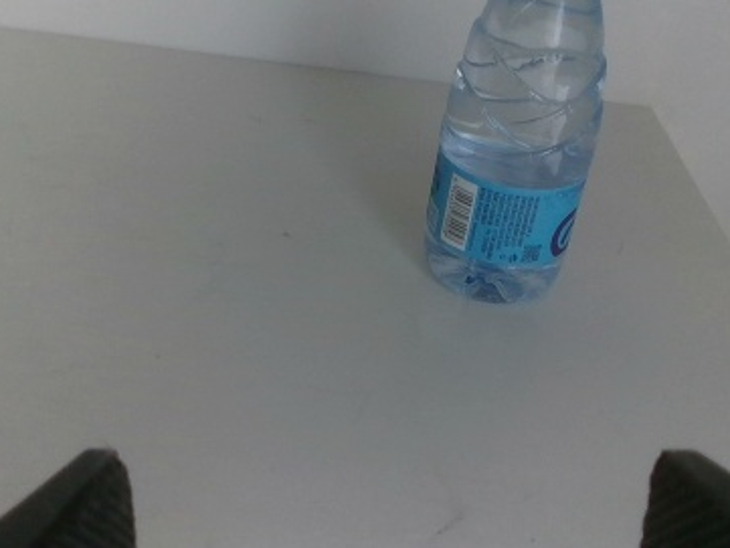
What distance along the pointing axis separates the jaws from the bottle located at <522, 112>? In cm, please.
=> 26 cm
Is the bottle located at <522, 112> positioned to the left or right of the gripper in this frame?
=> Right
